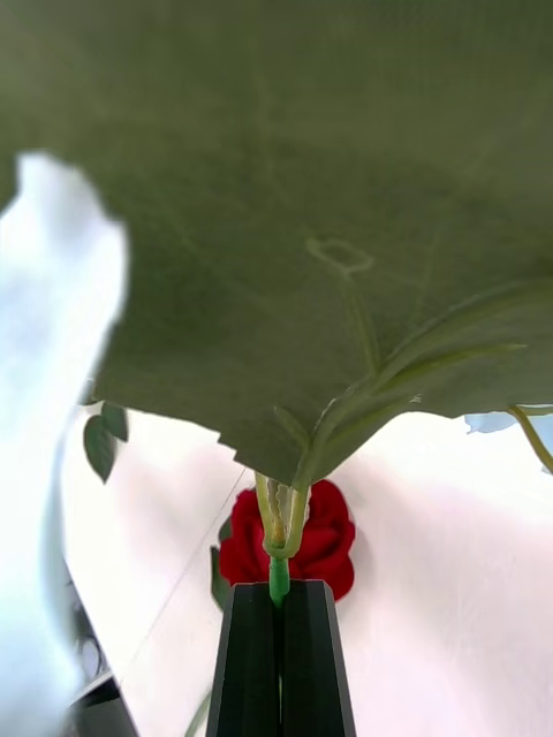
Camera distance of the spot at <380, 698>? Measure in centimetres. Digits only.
27.2
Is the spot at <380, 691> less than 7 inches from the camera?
No.
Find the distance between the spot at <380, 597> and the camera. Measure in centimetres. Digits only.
27.9
